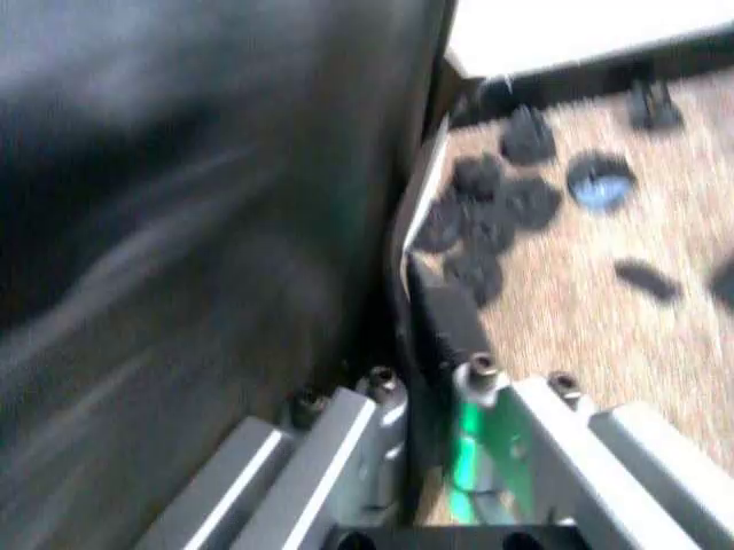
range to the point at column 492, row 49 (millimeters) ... 444
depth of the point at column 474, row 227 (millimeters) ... 442
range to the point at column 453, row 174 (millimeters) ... 483
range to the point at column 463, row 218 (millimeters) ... 452
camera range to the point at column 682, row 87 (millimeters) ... 436
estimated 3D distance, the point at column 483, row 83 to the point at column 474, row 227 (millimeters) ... 146
